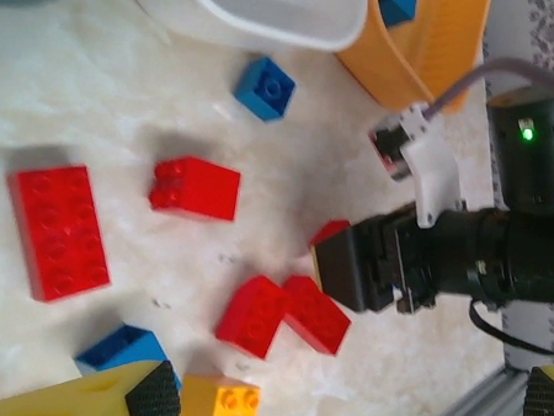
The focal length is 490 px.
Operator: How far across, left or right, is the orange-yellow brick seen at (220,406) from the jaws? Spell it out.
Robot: seven centimetres left
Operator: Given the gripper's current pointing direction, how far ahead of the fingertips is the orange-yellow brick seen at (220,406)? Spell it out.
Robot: thirteen centimetres
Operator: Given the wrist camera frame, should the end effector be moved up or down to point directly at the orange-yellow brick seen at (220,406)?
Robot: down
